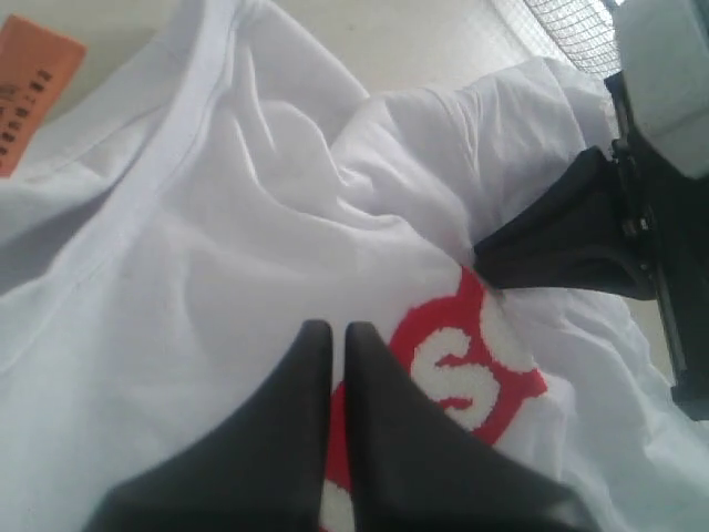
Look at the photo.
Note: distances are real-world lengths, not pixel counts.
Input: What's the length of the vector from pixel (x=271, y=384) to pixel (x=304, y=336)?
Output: About 17 millimetres
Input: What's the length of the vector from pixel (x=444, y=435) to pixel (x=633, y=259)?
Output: About 157 millimetres
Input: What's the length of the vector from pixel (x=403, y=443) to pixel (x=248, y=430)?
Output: About 20 millimetres
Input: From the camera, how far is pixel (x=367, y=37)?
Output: About 282 millimetres
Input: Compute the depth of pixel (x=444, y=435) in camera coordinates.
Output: About 71 millimetres
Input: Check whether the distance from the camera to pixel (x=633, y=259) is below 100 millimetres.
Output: No
